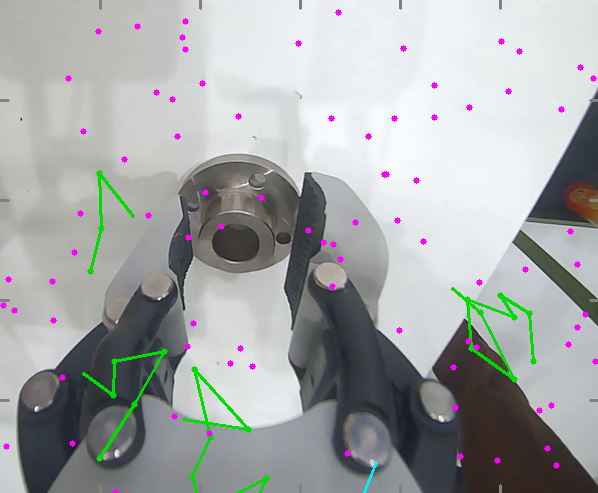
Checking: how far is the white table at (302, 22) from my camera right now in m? roughly 0.10 metres
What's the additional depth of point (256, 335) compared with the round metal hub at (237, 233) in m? roughly 0.07 metres
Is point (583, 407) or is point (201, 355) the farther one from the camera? point (583, 407)
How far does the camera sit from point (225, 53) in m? roughly 0.11 metres
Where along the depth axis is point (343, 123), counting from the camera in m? roughly 0.13 metres
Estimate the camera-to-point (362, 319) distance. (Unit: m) roughly 0.08 metres
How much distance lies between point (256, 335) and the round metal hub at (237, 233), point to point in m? roughly 0.09 metres
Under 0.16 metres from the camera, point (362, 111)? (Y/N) Y
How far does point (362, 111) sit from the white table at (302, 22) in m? roughly 0.04 metres
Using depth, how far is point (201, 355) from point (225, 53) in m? roughly 0.17 metres
